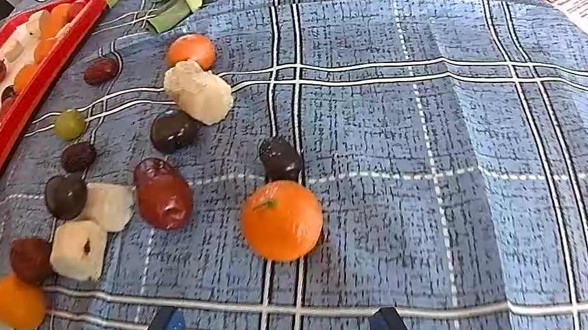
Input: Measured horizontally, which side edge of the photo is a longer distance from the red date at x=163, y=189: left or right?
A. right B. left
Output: A.
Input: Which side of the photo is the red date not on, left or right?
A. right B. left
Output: A.
